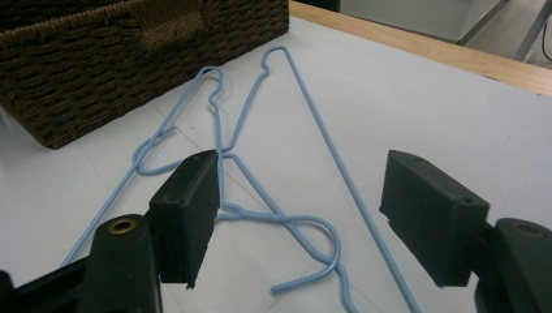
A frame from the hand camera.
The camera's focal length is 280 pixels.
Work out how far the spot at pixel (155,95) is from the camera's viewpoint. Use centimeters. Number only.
35.9
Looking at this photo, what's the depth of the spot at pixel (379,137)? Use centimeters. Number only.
28.0
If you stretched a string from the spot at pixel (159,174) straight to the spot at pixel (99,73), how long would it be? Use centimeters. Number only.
13.8
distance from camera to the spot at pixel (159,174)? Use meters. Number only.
0.273
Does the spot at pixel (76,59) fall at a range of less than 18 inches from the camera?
yes
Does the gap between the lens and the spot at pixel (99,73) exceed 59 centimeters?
no
